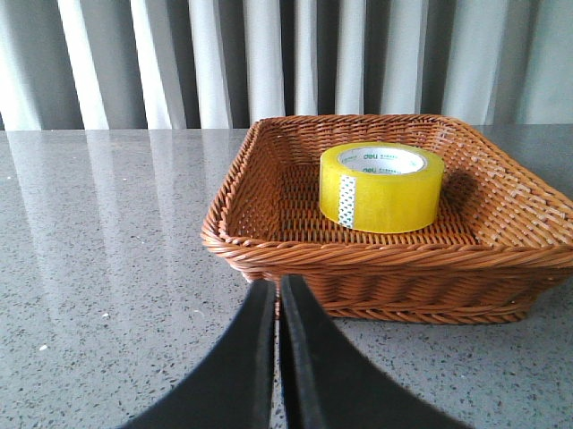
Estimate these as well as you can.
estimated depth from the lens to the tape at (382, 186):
36.4 centimeters
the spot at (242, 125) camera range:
80.0 centimeters
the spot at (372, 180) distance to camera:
36.6 centimeters
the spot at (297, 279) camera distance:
10.7 centimeters
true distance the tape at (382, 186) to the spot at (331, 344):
29.7 centimeters
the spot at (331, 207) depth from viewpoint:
40.3 centimeters
